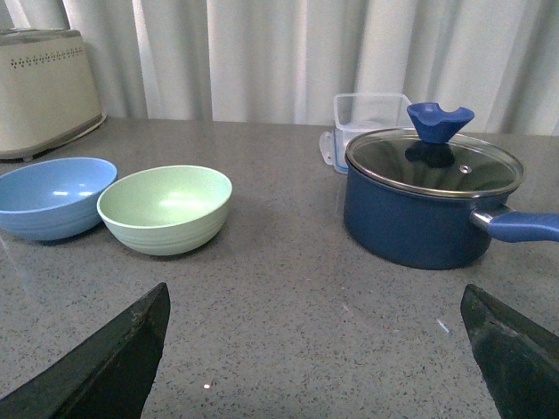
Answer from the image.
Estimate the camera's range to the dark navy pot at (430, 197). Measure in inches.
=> about 11.8 in
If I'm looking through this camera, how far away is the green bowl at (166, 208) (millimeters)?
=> about 424 mm
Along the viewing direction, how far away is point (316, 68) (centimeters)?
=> about 69.5 cm
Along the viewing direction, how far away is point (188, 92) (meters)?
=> about 0.775 m
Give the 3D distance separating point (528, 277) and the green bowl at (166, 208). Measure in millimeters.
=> about 393 mm
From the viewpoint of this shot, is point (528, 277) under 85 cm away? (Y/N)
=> Y
